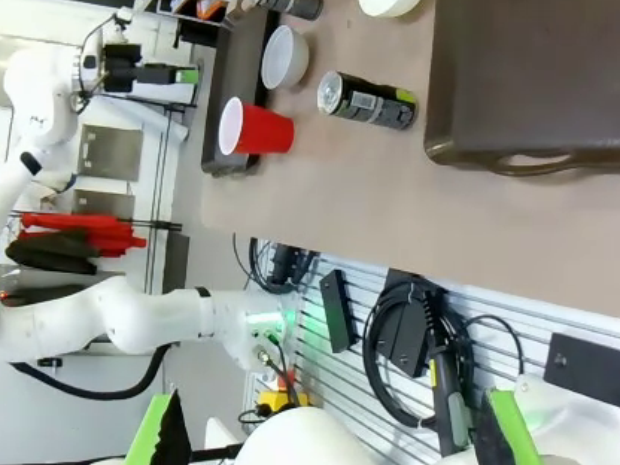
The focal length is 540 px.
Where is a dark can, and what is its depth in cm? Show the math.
Pixel: (345, 96)
Edges: (362, 121), (371, 83)
Apparent size = sqrt((371 - 362)^2 + (121 - 83)^2) = 39 px
True size ≈ 4.6 cm
Depth = focal length * true size / apparent size = 540 * 4.6 / 39 = 63.7 cm
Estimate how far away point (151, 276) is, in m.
4.479
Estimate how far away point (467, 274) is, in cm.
56.3
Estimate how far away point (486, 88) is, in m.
0.544
